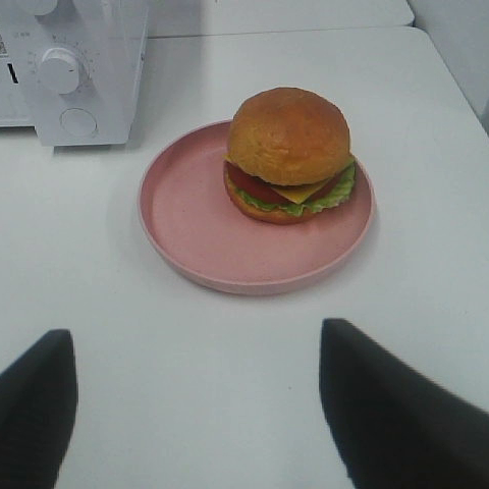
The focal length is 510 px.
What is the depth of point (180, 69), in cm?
64.4
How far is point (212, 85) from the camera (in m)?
0.620
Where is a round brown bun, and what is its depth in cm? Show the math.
Position in the image: (287, 134)
Opposite edges: (228, 136), (348, 136)
Apparent size = 348 - 228 = 120 px
Real size ≈ 10.0 cm
Distance from the camera = focal length · real size / apparent size = 510 · 10.0 / 120 = 42.5 cm
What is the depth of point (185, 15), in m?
0.732
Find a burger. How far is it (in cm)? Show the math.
Position in the image: (289, 162)
Opposite edges: (289, 88), (289, 223)
Apparent size = 223 - 88 = 135 px
Real size ≈ 11.6 cm
Distance from the camera = focal length · real size / apparent size = 510 · 11.6 / 135 = 43.8 cm
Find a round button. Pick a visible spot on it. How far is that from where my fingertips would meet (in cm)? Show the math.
Where the fingertips would meet: pixel (190, 359), depth ≈ 12.0 cm
Round button: pixel (77, 121), depth ≈ 50.6 cm
Ahead = object depth - fingertip depth = 50.6 - 12.0 = 38.6 cm
Right of the fingertips ≈ -11.1 cm
Down from the fingertips ≈ -13.6 cm
Distance = √(ahead² + right² + down²) = √(38.6² + (-11.1)² + (-13.6)²) = 42.4 cm
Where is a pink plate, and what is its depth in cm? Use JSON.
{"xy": [228, 252], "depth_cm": 44.7}
